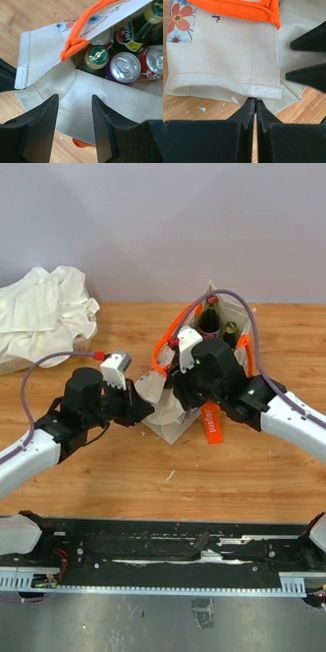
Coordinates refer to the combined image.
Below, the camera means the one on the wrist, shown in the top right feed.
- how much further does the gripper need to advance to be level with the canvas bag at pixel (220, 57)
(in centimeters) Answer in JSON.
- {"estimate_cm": 2.1}
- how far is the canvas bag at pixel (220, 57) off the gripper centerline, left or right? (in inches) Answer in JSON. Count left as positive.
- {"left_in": 1.4}
